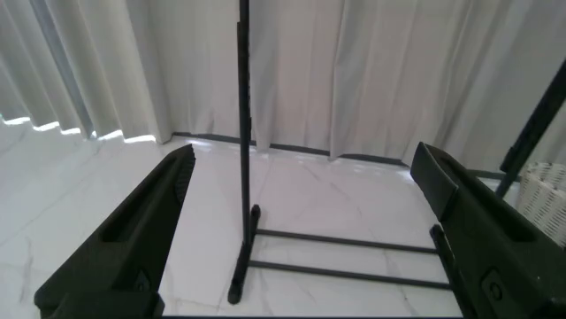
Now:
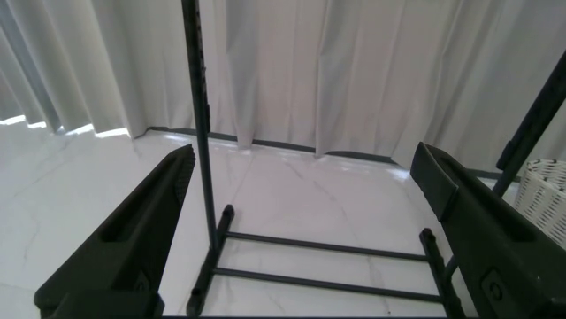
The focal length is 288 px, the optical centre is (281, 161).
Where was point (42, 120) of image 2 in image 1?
[76, 127]
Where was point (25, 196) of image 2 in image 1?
[69, 197]
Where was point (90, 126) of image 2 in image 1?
[119, 132]
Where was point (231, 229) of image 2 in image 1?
[259, 227]
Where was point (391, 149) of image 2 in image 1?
[401, 152]
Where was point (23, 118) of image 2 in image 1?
[57, 124]
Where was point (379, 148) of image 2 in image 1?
[390, 151]
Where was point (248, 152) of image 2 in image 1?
[267, 156]
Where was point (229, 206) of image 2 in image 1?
[256, 206]
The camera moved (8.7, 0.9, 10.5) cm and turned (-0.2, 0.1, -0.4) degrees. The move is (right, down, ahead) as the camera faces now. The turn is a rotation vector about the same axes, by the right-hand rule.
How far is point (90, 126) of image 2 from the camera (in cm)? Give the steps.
Match in image 1: (119, 132)
Lens distortion: small
Without the rotation = (119, 132) rotated by (0.2, -0.1, 0.4) degrees = (118, 130)
Parallax in x = 118 - 90 = 28 px
Pixels from centre = 118 - 281 = -163 px
Depth = (focal length * move right - pixels from centre * move ahead) / parallax = (288 * 8.7 - (-163) * 10.5) / 28 = (2505.6 - (-1711.5)) / 28 = 4217.1 / 28 = 150.6 cm
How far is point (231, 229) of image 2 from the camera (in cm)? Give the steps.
Match in image 1: (259, 227)
Lens distortion: small
Without the rotation = (259, 227) rotated by (0.2, -0.1, 0.4) degrees = (258, 226)
Parallax in x = 258 - 231 = 27 px
Pixels from centre = 258 - 281 = -23 px
Depth = (focal length * move right - pixels from centre * move ahead) / parallax = (288 * 8.7 - (-23) * 10.5) / 27 = (2505.6 - (-241.5)) / 27 = 2747.1 / 27 = 101.7 cm
